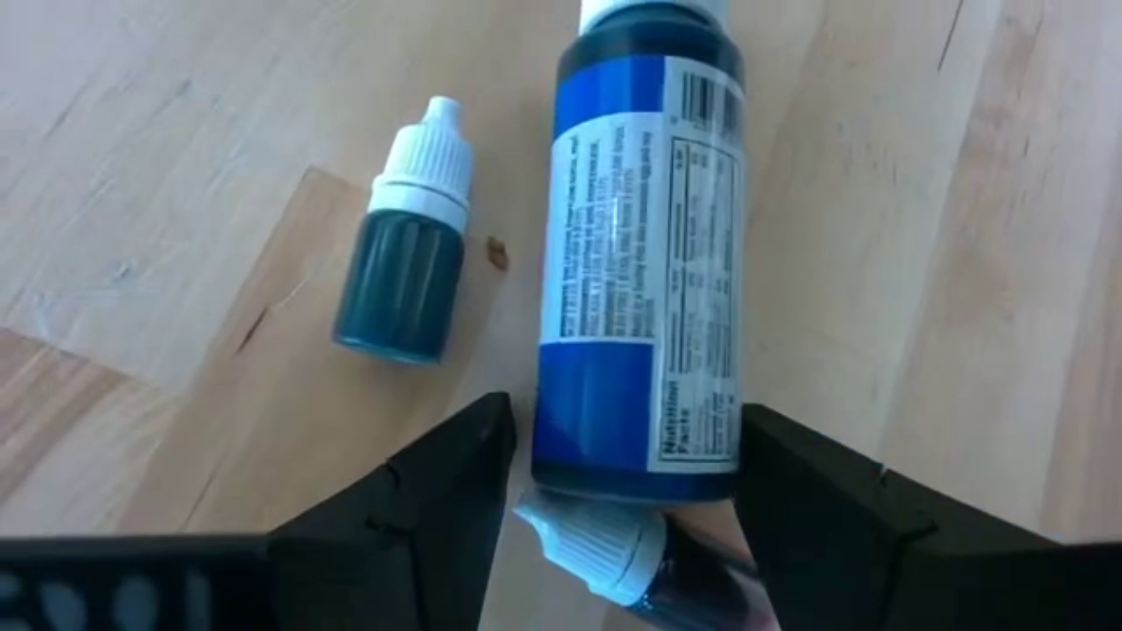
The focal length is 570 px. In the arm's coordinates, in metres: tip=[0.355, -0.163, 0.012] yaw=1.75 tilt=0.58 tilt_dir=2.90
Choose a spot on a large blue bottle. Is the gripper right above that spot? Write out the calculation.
Large blue bottle: pixel (640, 263)
Spot straight below the gripper: (618, 420)
Offset right in the image ≈ -0.007 m, after correcting for the viewing angle (in raw pixels, the point is right of the landing spot)
Offset up in the image ≈ 0.022 m
Image right, in the arm's axes = (cos(yaw), sin(yaw)) = (cos(1.75), sin(1.75)) = (-0.178, 0.984)
Image up, in the arm's axes = (-sin(yaw), cos(yaw)) = (-0.984, -0.178)
Move = offset right * image right + offset up * image up = -0.007 * (-0.178, 0.984) + 0.022 * (-0.984, -0.178) = (-0.020, -0.011) m
Goal = tip + move = (0.355, -0.163) + (-0.020, -0.011) = (0.335, -0.174) m
Distance to move = sqrt((-0.020)^2 + (-0.011)^2) = 0.023 m
Lined up (within 0.02 m)? 0.023 >= 0.02, so no
